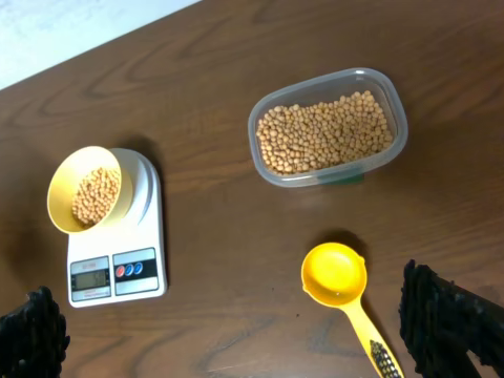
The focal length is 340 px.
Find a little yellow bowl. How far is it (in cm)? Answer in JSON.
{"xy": [91, 158], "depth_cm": 47.1}
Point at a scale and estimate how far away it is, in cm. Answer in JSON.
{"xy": [114, 253], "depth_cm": 46.7}
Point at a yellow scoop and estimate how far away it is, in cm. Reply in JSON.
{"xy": [332, 269], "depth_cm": 36.4}
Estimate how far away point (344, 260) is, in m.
0.357
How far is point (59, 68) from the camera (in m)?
0.681
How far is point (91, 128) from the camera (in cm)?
59.3
